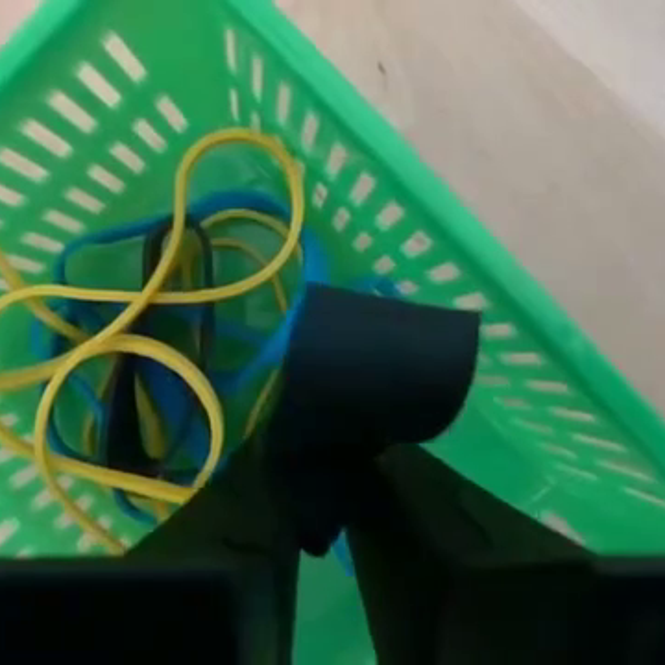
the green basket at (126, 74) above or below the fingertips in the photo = above
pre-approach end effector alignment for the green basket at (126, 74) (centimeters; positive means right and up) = [-3.8, 6.1]
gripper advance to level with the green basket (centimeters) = 2.7
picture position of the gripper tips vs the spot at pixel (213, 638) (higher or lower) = higher
